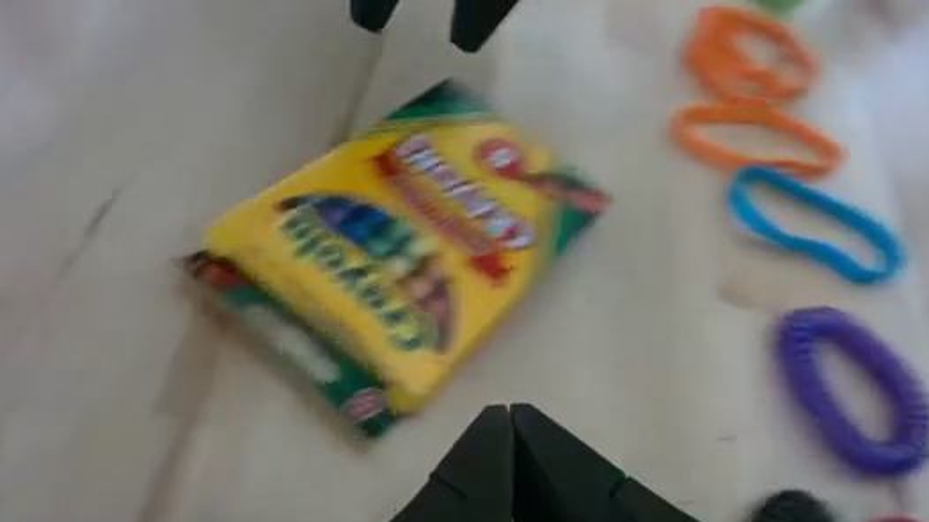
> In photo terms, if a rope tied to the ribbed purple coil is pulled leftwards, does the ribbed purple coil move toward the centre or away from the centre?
Toward the centre.
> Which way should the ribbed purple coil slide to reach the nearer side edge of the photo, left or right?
Right.
